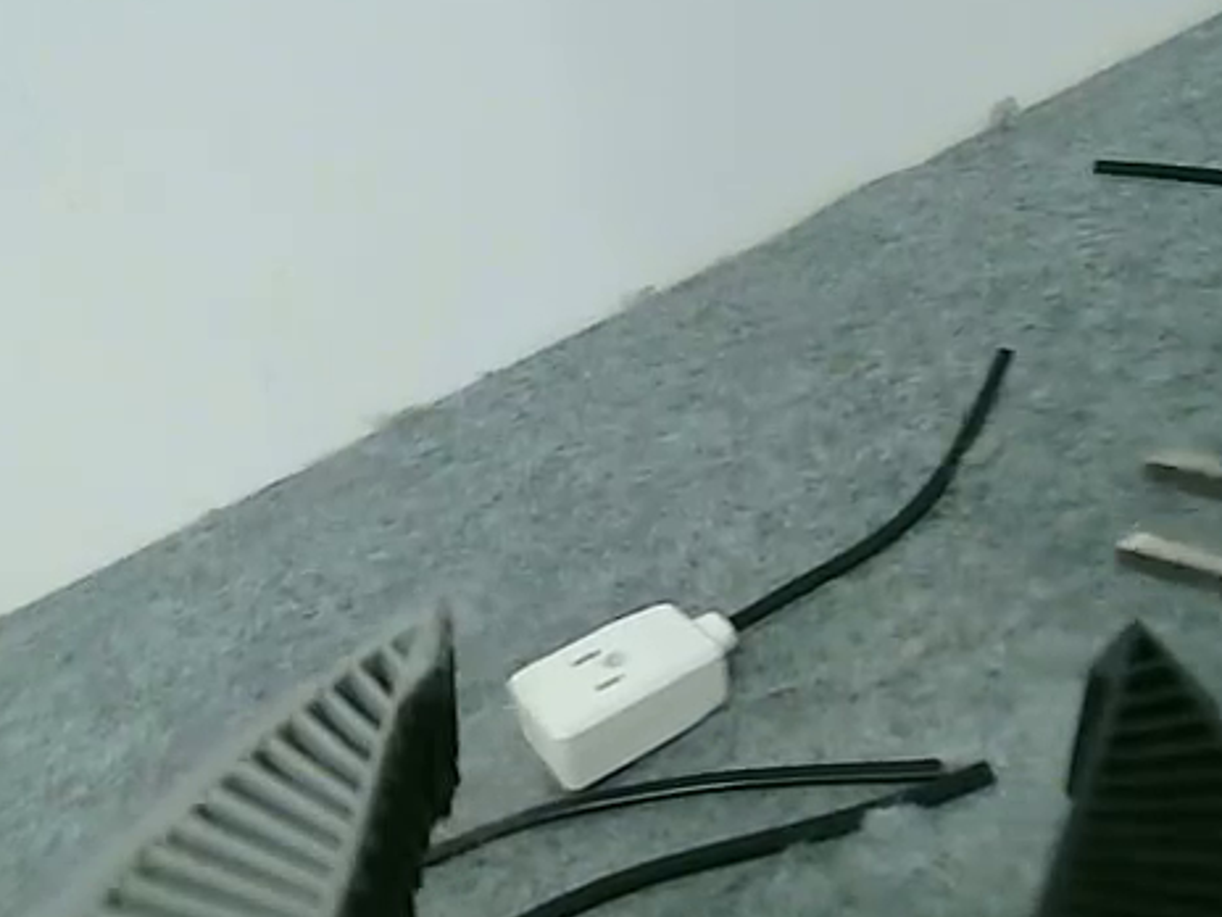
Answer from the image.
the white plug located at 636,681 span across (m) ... 0.03
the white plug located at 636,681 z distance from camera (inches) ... 11
